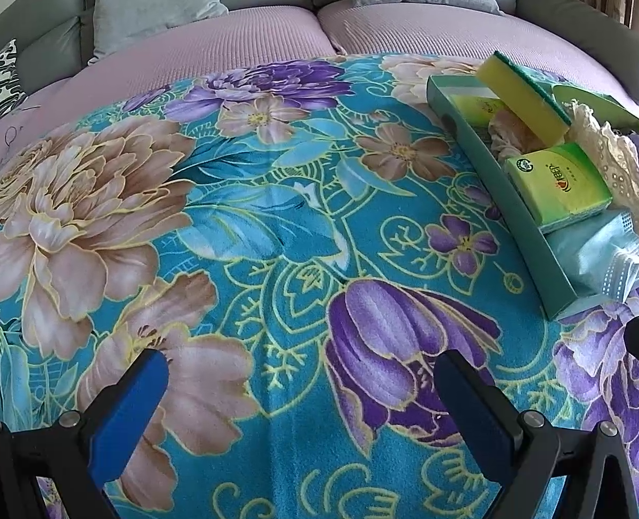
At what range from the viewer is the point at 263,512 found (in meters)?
0.104

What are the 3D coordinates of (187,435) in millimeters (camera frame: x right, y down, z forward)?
(-62, 84, 124)

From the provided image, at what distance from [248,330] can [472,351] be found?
11.6cm

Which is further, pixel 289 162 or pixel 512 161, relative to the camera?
pixel 289 162

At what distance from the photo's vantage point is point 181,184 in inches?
8.59

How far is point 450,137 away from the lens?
23.3 cm

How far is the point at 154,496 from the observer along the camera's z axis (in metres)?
0.104

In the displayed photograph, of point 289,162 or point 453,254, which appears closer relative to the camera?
point 453,254

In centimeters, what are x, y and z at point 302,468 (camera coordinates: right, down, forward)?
(-0.6, 9.1, 11.6)

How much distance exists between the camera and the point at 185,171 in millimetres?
227

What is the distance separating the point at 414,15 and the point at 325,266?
0.606 meters

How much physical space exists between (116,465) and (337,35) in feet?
2.173

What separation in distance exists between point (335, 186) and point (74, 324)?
202mm

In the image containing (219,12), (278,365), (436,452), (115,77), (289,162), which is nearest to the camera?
(436,452)

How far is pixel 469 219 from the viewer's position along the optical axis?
18.4 cm

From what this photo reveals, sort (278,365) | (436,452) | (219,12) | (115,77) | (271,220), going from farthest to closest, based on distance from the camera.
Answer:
1. (219,12)
2. (115,77)
3. (271,220)
4. (278,365)
5. (436,452)

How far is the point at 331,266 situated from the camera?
0.175 m

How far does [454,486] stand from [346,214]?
163 millimetres

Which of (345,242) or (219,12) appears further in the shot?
(219,12)

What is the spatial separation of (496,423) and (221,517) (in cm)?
12.1

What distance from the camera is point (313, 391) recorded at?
138mm

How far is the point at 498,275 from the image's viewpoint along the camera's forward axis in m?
0.162

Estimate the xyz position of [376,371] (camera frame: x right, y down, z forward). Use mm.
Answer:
(28, 53, 142)
